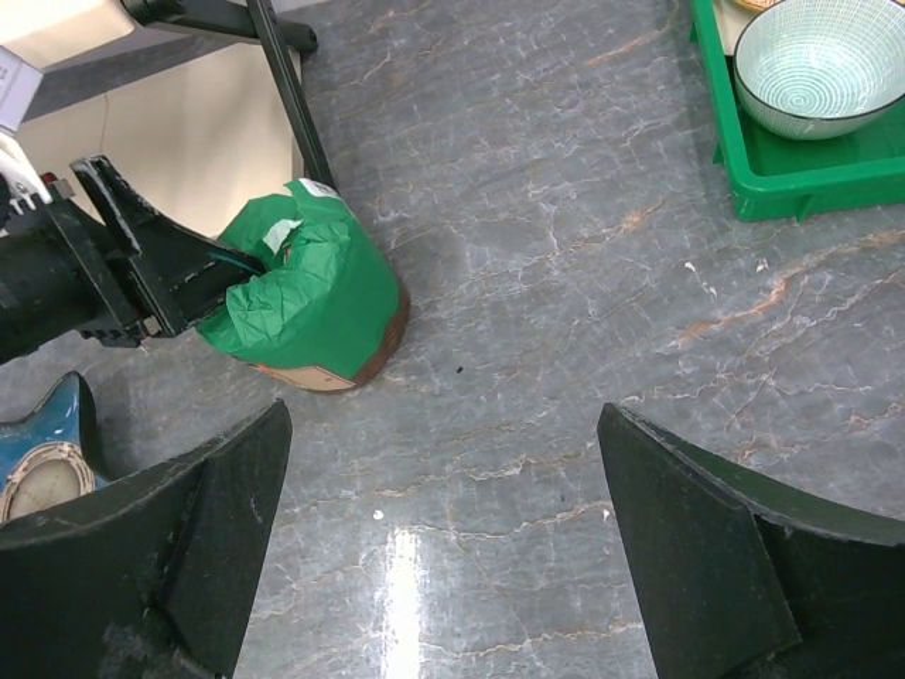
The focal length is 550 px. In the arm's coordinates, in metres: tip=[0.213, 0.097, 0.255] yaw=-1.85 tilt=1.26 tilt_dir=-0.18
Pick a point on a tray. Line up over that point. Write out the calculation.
Tray: at (781, 177)
Going straight down, the gripper lands at: (547, 504)
Error right in the picture ≈ 0.165 m
Error up in the picture ≈ 0.184 m
Picture right, in the arm's axes = (cos(yaw), sin(yaw)) = (cos(-1.85), sin(-1.85)) = (-0.276, -0.961)
Picture up, in the arm's axes = (-sin(yaw), cos(yaw)) = (0.961, -0.276)
Move = error right × picture right + error up × picture up = 0.165 × (-0.276, -0.961) + 0.184 × (0.961, -0.276) = (0.131, -0.209) m
Goal = tip + move = (0.213, 0.097) + (0.131, -0.209) = (0.344, -0.112) m
Distance to move = √(0.131² + (-0.209)²) = 0.247 m
Lined up to begin with (within 0.02 m)? 0.247 ≥ 0.02, so no
